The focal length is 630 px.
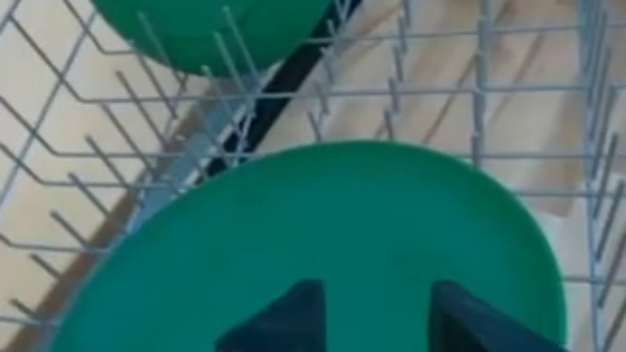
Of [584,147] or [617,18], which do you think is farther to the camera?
[617,18]

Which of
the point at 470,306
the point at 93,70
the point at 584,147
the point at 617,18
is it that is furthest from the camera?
the point at 93,70

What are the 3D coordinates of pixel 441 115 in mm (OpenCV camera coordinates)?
(112, -53, 553)

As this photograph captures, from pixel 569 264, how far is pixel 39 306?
1.395ft

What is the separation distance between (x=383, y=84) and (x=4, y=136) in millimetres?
394

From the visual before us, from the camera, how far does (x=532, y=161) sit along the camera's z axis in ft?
1.662

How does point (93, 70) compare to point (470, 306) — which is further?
point (93, 70)

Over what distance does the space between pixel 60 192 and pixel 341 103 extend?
0.277 meters

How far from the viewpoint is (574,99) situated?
20.99 inches

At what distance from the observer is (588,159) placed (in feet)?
1.606

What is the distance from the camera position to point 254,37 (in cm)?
48.0

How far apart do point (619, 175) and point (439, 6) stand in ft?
0.818

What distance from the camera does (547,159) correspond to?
1.657ft

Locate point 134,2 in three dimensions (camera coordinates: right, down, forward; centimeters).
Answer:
(-13.5, -13.0, 47.3)

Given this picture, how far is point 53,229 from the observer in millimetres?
562

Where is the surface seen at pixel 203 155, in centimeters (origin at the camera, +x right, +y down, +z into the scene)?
(-10.0, -1.8, 57.4)

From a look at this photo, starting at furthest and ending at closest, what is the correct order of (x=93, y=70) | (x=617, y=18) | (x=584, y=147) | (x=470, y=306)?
(x=93, y=70)
(x=617, y=18)
(x=584, y=147)
(x=470, y=306)

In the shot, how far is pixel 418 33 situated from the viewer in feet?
2.029

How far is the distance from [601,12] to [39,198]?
54.5 centimetres

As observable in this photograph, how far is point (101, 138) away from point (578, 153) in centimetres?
43.7

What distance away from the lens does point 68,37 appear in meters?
0.710

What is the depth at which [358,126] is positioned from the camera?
22.35 inches
